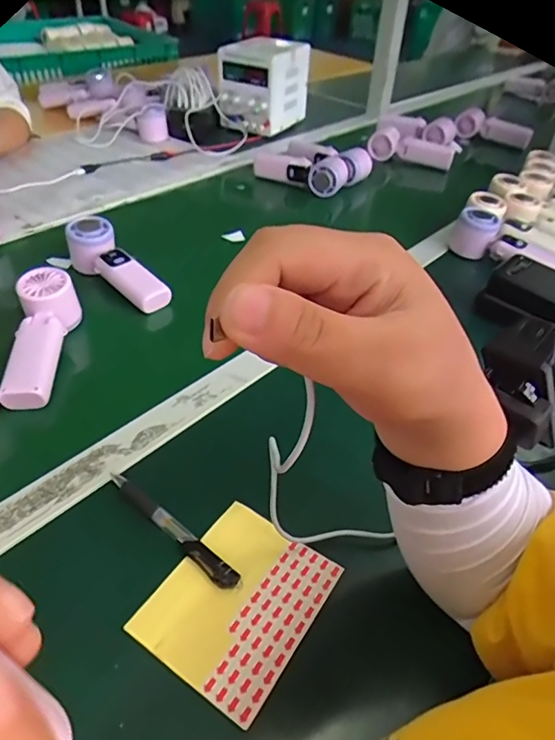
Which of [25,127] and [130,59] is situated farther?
[130,59]

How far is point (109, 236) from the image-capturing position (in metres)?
0.65

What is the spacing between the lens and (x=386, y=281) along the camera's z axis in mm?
163

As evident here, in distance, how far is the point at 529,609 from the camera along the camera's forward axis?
0.836 feet

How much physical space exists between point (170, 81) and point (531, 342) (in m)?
1.12

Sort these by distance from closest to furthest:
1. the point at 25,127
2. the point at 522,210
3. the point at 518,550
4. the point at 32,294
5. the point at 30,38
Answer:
the point at 518,550, the point at 32,294, the point at 522,210, the point at 25,127, the point at 30,38

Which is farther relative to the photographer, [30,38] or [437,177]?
[30,38]

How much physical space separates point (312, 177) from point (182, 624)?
76.4 centimetres

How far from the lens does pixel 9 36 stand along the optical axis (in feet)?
5.88

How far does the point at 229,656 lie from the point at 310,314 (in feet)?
0.89

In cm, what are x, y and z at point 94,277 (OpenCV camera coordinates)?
(-23.3, -11.8, 65.3)

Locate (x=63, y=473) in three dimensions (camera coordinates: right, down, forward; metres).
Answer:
(-0.176, 0.086, 0.423)

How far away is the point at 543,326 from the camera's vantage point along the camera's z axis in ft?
0.77

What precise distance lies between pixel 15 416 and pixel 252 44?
931 millimetres

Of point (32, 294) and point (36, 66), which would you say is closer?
point (32, 294)

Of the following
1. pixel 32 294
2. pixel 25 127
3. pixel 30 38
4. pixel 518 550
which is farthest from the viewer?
pixel 30 38

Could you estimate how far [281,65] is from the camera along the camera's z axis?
1086 mm

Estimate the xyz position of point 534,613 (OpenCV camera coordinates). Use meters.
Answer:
(0.127, 0.120, 0.252)

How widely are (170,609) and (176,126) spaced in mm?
1003

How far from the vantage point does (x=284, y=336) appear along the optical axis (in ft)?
0.48

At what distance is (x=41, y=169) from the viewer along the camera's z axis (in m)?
0.87

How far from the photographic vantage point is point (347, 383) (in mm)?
162

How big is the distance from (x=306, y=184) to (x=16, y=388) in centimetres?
63.5
